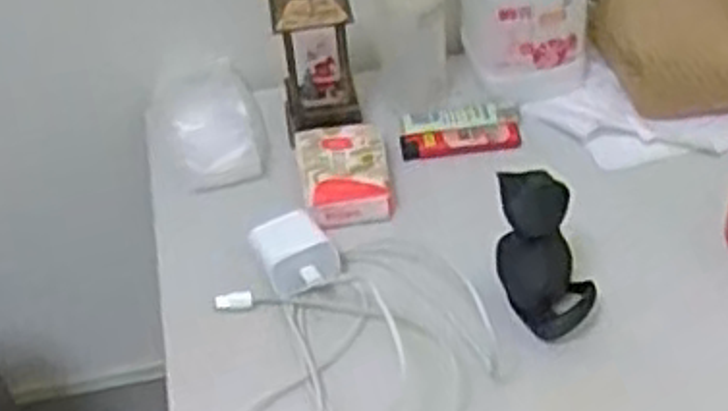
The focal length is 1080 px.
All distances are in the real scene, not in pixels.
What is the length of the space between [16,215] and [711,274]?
1.837ft

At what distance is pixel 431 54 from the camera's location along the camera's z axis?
737mm

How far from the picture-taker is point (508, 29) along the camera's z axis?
72.2cm

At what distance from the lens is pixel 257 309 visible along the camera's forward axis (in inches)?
25.33

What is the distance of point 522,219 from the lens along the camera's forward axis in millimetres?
566

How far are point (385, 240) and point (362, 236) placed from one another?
15 mm

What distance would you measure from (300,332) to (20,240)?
390mm

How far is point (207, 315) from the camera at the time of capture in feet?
2.106

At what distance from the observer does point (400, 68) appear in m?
0.757

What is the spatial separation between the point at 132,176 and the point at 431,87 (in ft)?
0.959

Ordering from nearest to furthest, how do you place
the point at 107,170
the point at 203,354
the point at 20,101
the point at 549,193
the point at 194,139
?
the point at 549,193, the point at 203,354, the point at 194,139, the point at 20,101, the point at 107,170

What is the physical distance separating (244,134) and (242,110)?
0.103ft

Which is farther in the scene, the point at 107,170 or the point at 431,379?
the point at 107,170

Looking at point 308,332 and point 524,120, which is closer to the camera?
point 308,332

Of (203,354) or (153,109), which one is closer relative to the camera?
(203,354)

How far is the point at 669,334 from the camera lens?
614mm

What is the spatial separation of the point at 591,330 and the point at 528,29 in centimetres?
21.6

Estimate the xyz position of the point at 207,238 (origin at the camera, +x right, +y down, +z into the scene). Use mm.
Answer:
(-100, 21, 690)

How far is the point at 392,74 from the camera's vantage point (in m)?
0.765

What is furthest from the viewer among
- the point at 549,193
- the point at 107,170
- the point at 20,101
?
the point at 107,170

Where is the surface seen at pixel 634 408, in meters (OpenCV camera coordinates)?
(0.144, 0.108, 0.583)

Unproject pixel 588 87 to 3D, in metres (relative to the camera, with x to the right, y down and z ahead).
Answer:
(0.160, -0.084, 0.773)

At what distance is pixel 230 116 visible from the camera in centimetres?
74.4
